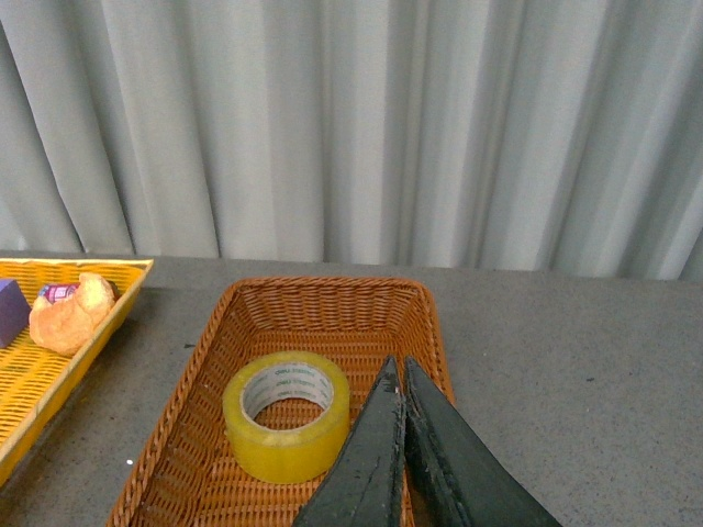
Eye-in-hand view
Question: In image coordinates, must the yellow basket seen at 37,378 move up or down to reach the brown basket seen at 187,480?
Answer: down

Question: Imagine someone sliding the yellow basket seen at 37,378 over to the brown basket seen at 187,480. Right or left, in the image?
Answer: right

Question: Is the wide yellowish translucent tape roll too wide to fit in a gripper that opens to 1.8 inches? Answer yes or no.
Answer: yes

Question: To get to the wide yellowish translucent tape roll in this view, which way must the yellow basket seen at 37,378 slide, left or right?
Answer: right

